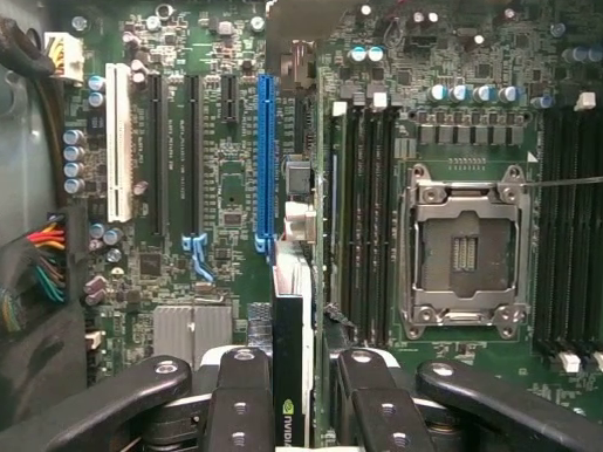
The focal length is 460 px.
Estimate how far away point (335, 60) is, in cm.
26.0
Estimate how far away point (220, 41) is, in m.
0.26
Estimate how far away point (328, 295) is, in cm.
26.5
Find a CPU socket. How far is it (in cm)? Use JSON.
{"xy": [465, 228], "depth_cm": 26.5}
